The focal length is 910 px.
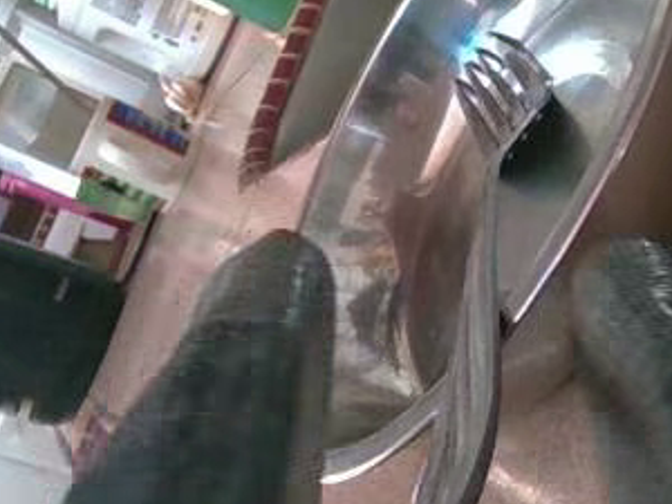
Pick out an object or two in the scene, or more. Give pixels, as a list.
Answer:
- fork (460,393)

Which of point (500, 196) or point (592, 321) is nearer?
point (592, 321)

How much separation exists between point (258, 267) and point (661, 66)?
0.194 ft

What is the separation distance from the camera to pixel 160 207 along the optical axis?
2.633 ft

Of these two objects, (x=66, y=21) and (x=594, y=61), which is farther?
(x=66, y=21)

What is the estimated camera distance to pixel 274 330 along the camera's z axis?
0.081m

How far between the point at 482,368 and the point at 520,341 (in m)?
0.022

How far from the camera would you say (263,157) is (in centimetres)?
55.3

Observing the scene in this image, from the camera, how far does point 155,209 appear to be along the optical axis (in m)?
0.850

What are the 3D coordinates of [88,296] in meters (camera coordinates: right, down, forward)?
(-0.219, 0.039, 0.819)

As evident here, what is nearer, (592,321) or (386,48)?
(592,321)

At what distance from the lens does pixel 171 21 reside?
0.917 m

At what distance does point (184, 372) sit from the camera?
74 mm

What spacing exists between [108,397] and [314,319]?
0.634 metres

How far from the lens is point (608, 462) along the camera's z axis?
0.291ft

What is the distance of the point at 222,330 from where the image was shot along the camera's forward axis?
8.0cm

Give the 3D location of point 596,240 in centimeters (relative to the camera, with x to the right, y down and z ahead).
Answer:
(3.4, -0.2, 11.6)
